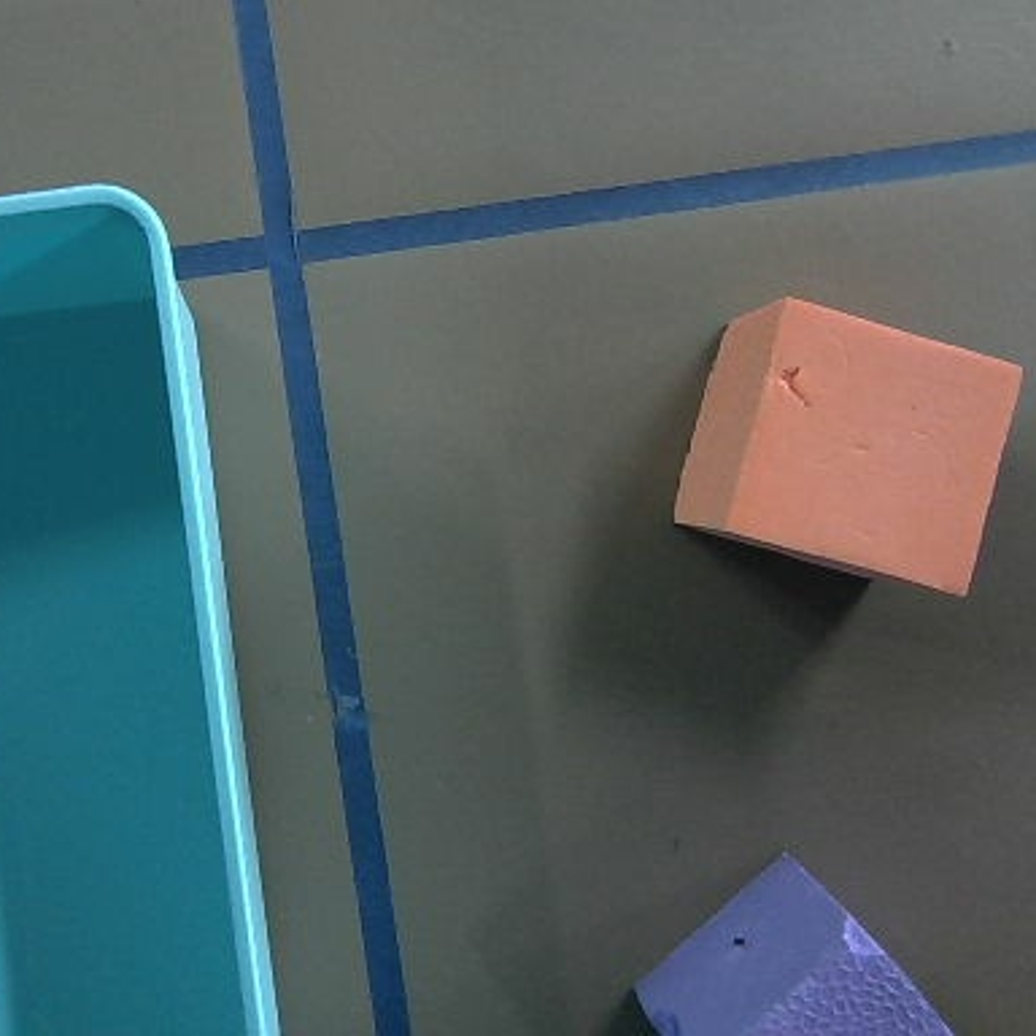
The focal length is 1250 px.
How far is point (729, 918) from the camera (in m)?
0.36
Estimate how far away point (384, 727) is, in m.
0.37
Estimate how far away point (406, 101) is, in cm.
37.5
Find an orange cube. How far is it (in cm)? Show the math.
Location: (845, 449)
Endpoints: (705, 402), (993, 483)
Size in the image = sqrt((993 - 705)^2 + (483 - 402)^2) = 299 px
Physical size ≈ 7.8 cm
Distance = focal length * physical size / size in the image = 1250 * 7.8 / 299 = 32.6 cm
